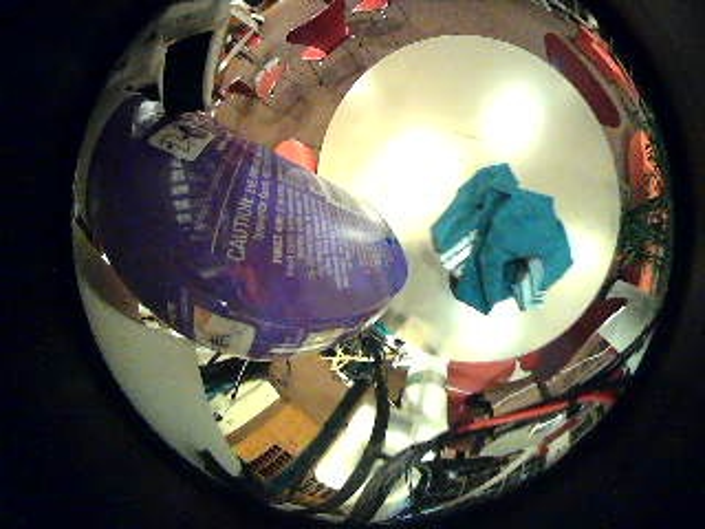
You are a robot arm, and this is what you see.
Question: For the log: distance between the spot at pixel (479, 93) and the spot at pixel (479, 120)? Report lengths in cm. Use a full sentence.
Answer: Between the spot at pixel (479, 93) and the spot at pixel (479, 120), the distance is 9.1 cm.

Question: How far would I have to move to get from the spot at pixel (472, 274) to the spot at pixel (450, 364) in a straight line? Report lengths in cm. Use a full sentence.
Answer: distance from the spot at pixel (472, 274) to the spot at pixel (450, 364) is roughly 27.3 cm

Question: Given the spot at pixel (340, 84) and the spot at pixel (479, 93), return the one closer to the camera. Use a full sentence.
Answer: Looking at the spot at pixel (340, 84) and the spot at pixel (479, 93), what sits nearer the lens is the spot at pixel (479, 93).

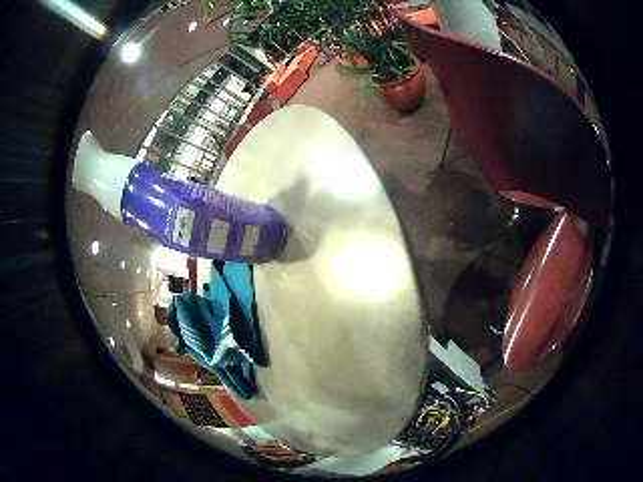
Question: For the log: distance between the spot at pixel (284, 129) and the spot at pixel (380, 149)? Report lengths in cm. Use a full sentence.
Answer: Between the spot at pixel (284, 129) and the spot at pixel (380, 149), the distance is 105.5 cm.

Question: How far would I have to move to get from the spot at pixel (286, 153) to the spot at pixel (276, 99) in a straight line? Report lengths in cm. Use a full sentence.
Answer: distance from the spot at pixel (286, 153) to the spot at pixel (276, 99) is roughly 448.4 cm

Question: Given the spot at pixel (276, 99) and the spot at pixel (268, 193), return the one closer to the camera. Use a full sentence.
Answer: Looking at the spot at pixel (276, 99) and the spot at pixel (268, 193), what sits nearer the lens is the spot at pixel (268, 193).

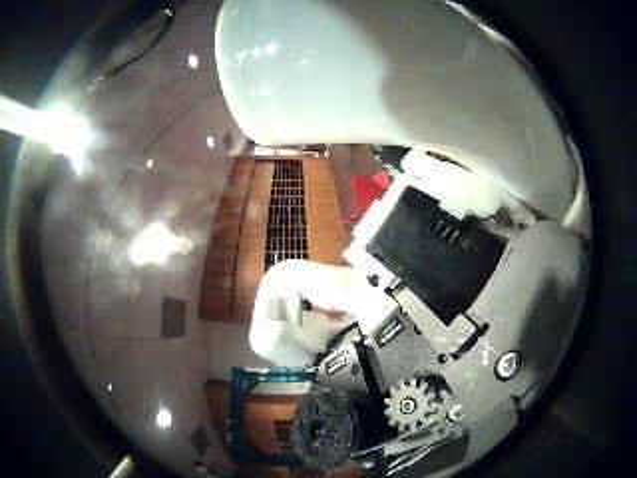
Question: For the log: distance between the spot at pixel (219, 164) and the spot at pixel (219, 234)? Report lengths in cm. Use a full sentence.
Answer: Between the spot at pixel (219, 164) and the spot at pixel (219, 234), the distance is 172.1 cm.

Question: How far would I have to move to get from the spot at pixel (277, 174) to the spot at pixel (269, 241) in a straight line? Report lengths in cm. Use a full sentence.
Answer: distance from the spot at pixel (277, 174) to the spot at pixel (269, 241) is roughly 216.3 cm

Question: Given the spot at pixel (277, 174) and the spot at pixel (289, 234), return the one closer to the camera. Use a full sentence.
Answer: Looking at the spot at pixel (277, 174) and the spot at pixel (289, 234), what sits nearer the lens is the spot at pixel (289, 234).

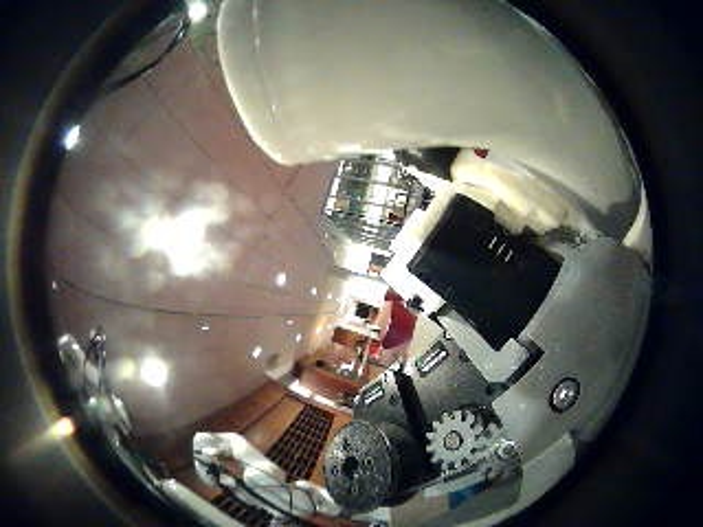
Question: For the log: distance between the spot at pixel (319, 214) and the spot at pixel (220, 385)? Report lengths in cm. Use a full sentence.
Answer: Between the spot at pixel (319, 214) and the spot at pixel (220, 385), the distance is 454.1 cm.

Question: How far would I have to move to get from the spot at pixel (207, 242) to the spot at pixel (258, 214) in a straight line? Report lengths in cm. Use a full sentence.
Answer: distance from the spot at pixel (207, 242) to the spot at pixel (258, 214) is roughly 94.5 cm

Question: Given the spot at pixel (207, 242) and the spot at pixel (258, 214), return the one closer to the camera. Use a full sentence.
Answer: Looking at the spot at pixel (207, 242) and the spot at pixel (258, 214), what sits nearer the lens is the spot at pixel (207, 242).

